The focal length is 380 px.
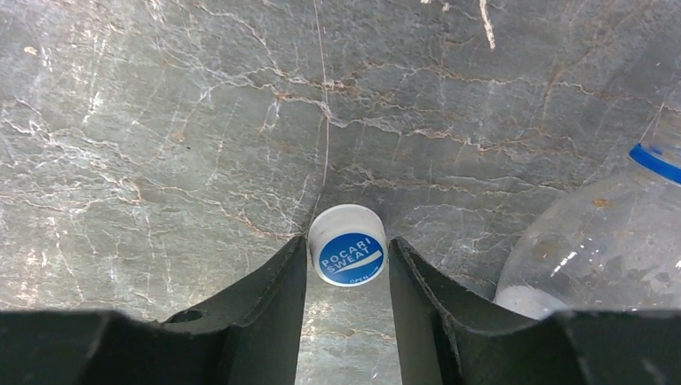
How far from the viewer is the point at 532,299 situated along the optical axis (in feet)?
0.492

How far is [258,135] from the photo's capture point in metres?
0.131

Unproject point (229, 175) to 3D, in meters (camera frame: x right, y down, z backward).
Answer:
(-0.039, -0.006, -0.137)

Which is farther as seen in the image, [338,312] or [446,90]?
[338,312]

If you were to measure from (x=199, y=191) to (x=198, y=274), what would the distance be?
1.59 inches

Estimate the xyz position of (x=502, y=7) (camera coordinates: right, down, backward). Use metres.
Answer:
(0.050, -0.057, -0.117)

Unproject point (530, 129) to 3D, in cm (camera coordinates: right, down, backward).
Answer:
(7.0, -2.3, -13.9)

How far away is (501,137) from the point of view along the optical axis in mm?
140

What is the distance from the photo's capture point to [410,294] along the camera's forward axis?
0.300 ft

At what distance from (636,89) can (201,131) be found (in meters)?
0.154

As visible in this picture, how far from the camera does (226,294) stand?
91mm

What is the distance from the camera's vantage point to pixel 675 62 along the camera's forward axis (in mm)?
131

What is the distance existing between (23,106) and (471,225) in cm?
16.2

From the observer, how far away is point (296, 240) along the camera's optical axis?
0.447ft

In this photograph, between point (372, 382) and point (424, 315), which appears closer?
point (424, 315)

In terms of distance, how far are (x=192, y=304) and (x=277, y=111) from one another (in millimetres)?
96

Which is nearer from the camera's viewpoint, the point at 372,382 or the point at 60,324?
the point at 60,324

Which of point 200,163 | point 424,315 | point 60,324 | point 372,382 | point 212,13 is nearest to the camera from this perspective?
point 60,324

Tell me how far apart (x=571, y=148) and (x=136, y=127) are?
0.156 meters

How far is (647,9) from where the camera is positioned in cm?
12.1

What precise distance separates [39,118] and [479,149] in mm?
147

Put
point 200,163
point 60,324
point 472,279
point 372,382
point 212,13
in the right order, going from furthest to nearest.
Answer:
point 372,382 → point 472,279 → point 200,163 → point 212,13 → point 60,324

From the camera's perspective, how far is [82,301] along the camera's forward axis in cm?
16.0
